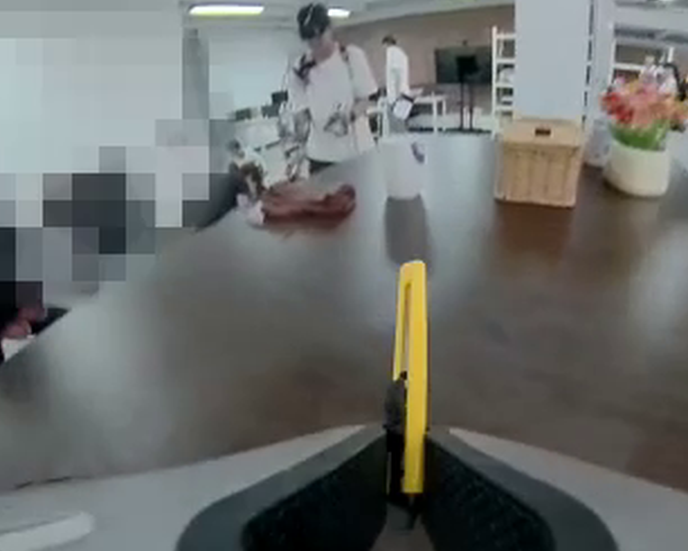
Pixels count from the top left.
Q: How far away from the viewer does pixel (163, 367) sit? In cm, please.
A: 30.7
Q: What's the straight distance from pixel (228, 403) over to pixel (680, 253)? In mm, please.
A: 506
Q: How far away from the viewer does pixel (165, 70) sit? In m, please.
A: 3.093
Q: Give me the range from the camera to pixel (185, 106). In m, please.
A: 3.374
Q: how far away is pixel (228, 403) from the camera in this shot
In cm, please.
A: 25.9
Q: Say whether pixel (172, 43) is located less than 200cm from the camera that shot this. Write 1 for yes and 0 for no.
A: 0
